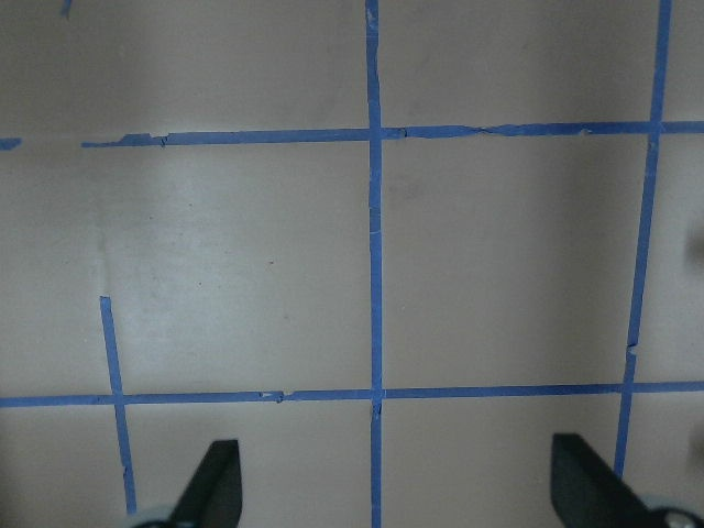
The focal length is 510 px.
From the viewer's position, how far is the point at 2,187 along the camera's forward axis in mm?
445

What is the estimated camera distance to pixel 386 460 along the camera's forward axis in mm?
505

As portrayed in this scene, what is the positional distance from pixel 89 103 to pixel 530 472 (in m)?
0.531

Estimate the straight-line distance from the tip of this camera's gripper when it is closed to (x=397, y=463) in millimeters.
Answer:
374

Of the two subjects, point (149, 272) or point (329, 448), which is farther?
point (329, 448)

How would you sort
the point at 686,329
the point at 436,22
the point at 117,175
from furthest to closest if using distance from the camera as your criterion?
the point at 686,329, the point at 117,175, the point at 436,22

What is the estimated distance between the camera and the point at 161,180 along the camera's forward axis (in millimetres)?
444

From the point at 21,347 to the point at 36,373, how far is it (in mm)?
29

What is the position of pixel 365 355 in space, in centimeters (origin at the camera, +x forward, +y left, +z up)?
(48.0, -1.1, -8.6)

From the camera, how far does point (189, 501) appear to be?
0.113 m

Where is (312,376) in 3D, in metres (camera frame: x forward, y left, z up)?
(0.485, 0.039, -0.107)

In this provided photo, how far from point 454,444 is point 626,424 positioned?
6.61 inches

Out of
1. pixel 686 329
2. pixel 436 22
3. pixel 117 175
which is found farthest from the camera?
pixel 686 329

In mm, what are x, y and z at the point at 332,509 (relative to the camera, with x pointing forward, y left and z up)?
(517, 22, -249)

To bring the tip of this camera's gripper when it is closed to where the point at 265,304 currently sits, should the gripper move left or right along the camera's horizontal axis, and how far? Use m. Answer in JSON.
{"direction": "left", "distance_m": 0.093}

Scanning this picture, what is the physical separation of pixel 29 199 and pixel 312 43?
28.2 centimetres

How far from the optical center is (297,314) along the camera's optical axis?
0.471 meters

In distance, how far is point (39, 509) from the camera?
516mm

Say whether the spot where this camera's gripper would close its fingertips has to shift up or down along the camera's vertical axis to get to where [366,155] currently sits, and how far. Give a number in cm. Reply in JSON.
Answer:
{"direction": "up", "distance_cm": 15.1}

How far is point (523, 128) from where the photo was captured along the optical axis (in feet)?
1.426

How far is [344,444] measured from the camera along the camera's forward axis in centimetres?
50.1

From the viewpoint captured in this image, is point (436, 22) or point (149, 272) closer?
point (436, 22)

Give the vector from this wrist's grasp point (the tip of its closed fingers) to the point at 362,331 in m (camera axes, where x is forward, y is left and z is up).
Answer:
(0.315, 0.004, -0.005)

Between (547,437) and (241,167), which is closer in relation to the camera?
(241,167)

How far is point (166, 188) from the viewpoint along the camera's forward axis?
1.461ft

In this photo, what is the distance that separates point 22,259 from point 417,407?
38.8cm

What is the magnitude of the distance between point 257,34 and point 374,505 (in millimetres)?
453
